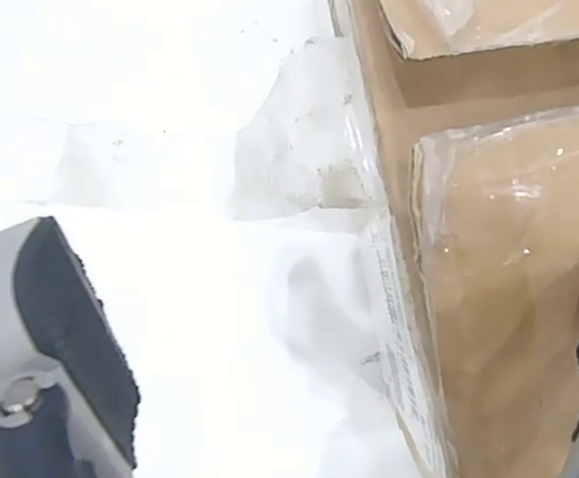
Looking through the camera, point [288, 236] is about 29.9 cm away.
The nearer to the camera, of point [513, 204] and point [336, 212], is point [513, 204].
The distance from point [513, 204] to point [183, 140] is 22.0 cm.
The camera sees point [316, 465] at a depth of 29.7 cm.
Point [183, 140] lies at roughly 30.3 cm from the camera.
